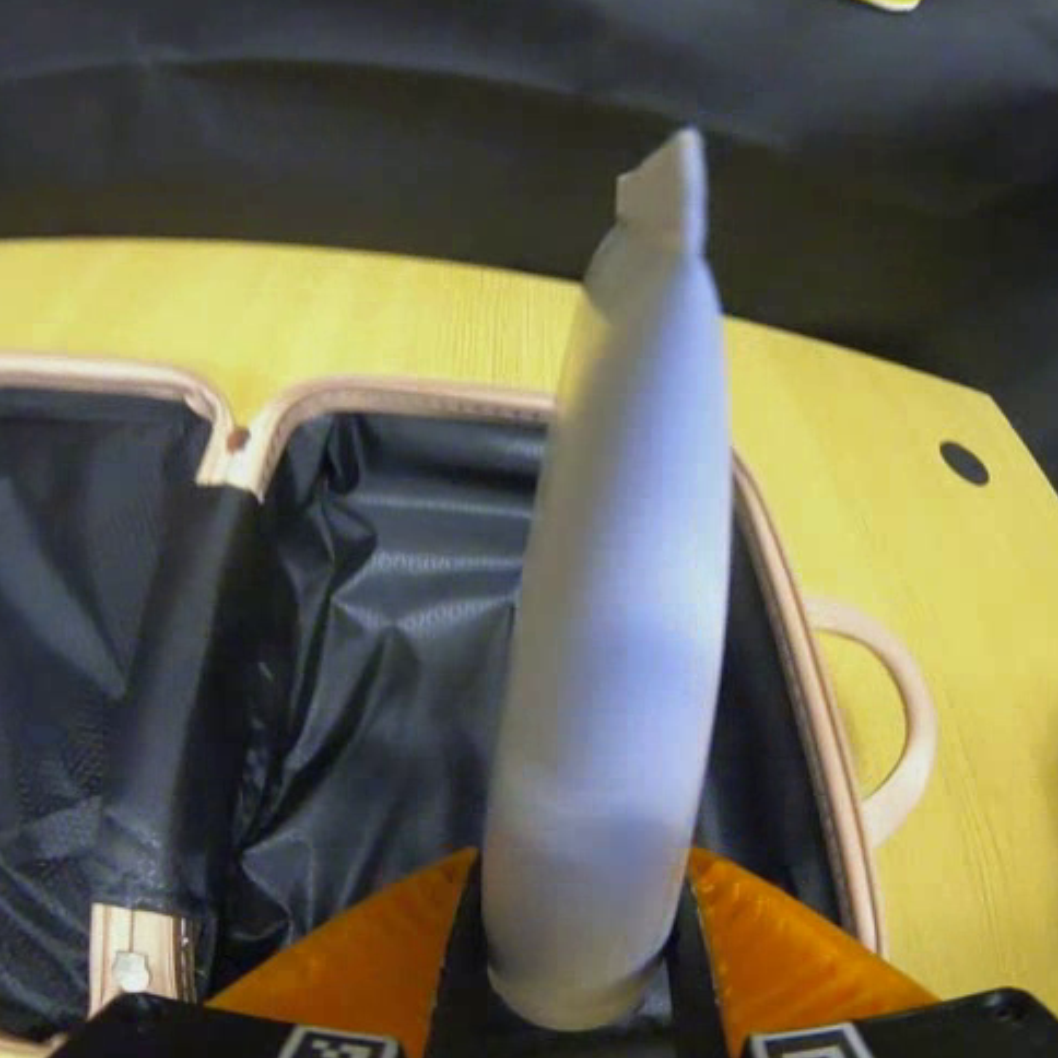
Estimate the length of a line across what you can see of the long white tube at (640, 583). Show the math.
Actual size ≈ 2.9 cm
Edges: (522, 566), (726, 596)
Size in pixels = √((726 − 522)² + (596 − 566)²) = 206 px
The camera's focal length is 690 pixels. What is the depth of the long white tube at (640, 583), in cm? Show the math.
Distance = focal length × actual size ÷ size in pixels = 690 × 2.9 ÷ 206 = 9.7 cm
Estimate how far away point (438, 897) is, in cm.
11.4
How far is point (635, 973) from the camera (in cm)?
9.9
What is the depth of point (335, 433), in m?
0.28
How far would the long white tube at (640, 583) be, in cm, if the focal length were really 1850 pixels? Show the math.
Distance = focal length × actual size ÷ size in pixels = 1850 × 2.9 ÷ 206 = 26.0 cm
